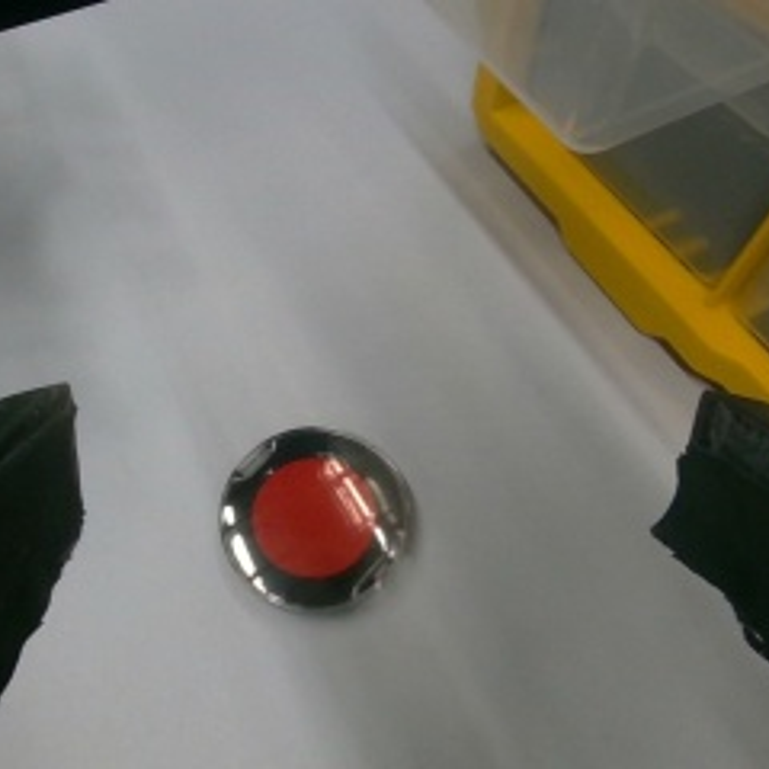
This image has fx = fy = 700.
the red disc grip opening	3.9 cm
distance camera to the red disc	22.6 cm
